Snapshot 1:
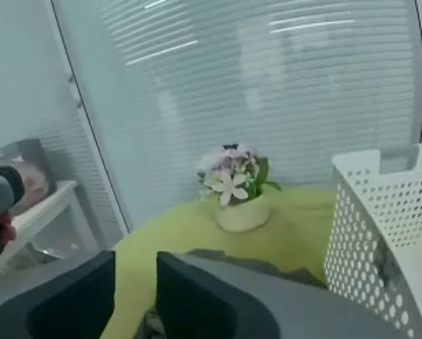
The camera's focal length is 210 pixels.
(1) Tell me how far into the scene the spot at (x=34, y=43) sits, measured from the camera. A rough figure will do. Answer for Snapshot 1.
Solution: About 49 cm.
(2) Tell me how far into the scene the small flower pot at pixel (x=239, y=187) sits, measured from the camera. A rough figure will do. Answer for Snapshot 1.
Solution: About 43 cm.
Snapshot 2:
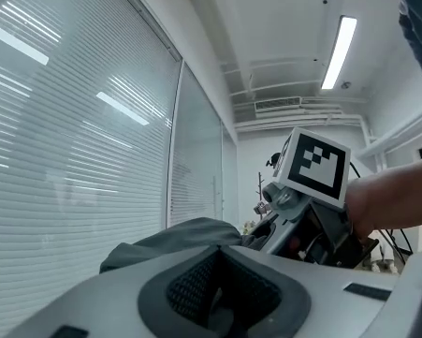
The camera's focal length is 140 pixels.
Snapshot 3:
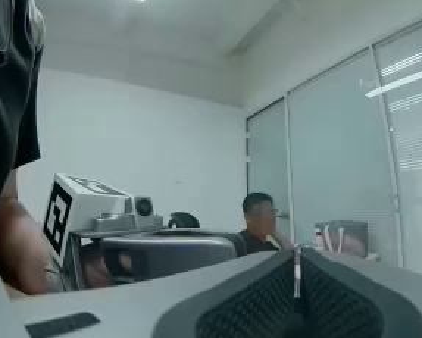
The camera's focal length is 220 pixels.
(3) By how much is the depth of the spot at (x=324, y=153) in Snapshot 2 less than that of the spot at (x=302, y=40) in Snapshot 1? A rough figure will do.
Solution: 39 cm.
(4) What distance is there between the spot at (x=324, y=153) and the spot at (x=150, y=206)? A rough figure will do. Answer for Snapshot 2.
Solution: About 75 cm.
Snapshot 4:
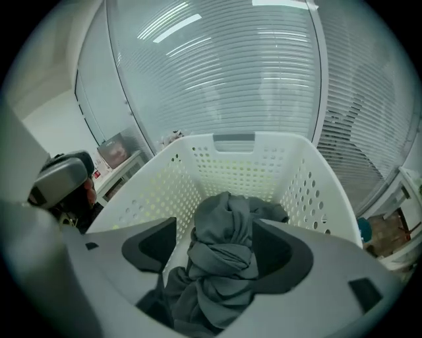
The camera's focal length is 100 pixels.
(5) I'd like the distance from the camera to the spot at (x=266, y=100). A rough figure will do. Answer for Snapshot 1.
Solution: About 58 cm.
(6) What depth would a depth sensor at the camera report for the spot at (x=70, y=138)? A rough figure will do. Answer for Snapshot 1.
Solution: About 68 cm.
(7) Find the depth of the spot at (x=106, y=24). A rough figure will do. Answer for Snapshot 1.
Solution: About 49 cm.
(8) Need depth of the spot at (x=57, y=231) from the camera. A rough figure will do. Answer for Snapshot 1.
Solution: About 91 cm.
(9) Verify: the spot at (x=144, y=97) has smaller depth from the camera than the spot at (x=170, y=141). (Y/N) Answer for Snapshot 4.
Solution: N.
